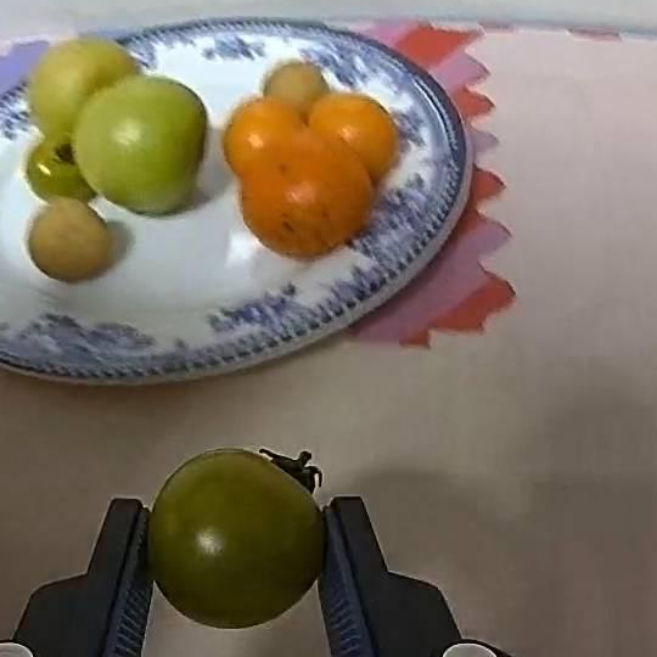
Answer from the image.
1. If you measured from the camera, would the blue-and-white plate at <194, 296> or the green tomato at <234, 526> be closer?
green tomato
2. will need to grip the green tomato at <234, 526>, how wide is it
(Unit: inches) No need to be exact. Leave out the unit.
1
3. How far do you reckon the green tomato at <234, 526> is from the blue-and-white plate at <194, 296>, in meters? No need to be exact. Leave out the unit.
0.14
